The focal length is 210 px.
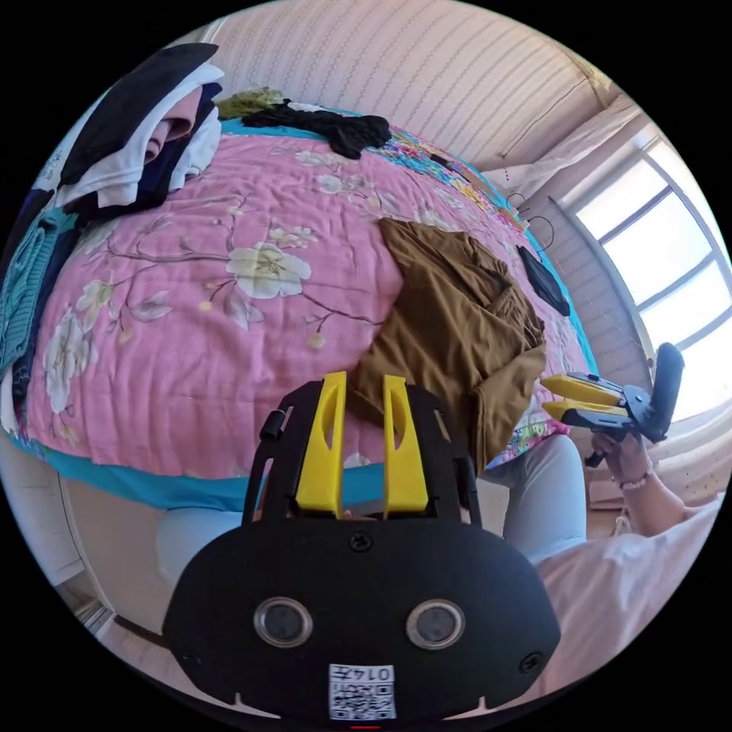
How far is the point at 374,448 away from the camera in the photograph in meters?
0.21

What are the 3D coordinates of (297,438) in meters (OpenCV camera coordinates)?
(-0.028, 0.025, 0.079)

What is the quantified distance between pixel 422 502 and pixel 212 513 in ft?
0.80

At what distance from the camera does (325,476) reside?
0.221 feet

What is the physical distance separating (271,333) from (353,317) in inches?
3.57

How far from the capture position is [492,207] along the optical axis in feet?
2.55

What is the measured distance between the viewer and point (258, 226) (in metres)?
0.22

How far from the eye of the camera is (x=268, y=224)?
0.23 m

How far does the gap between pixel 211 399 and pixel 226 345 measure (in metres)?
0.05

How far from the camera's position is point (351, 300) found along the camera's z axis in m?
0.24

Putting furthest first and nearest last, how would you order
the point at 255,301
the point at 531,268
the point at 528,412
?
the point at 531,268
the point at 528,412
the point at 255,301

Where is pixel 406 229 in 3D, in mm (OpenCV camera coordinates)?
(68, -257, 331)

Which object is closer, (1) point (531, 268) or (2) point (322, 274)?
(2) point (322, 274)

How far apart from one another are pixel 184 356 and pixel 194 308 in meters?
0.05

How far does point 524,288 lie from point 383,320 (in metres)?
0.55

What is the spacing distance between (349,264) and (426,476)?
0.27m

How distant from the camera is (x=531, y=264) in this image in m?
0.60

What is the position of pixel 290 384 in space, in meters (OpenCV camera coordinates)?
(-0.073, 0.010, 0.191)

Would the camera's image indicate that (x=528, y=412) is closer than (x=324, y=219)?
No

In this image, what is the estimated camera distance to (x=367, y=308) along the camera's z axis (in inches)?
9.73

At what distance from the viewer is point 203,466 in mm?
146

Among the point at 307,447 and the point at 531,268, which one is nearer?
the point at 307,447

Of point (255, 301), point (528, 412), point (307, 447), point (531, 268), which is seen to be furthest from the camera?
point (531, 268)
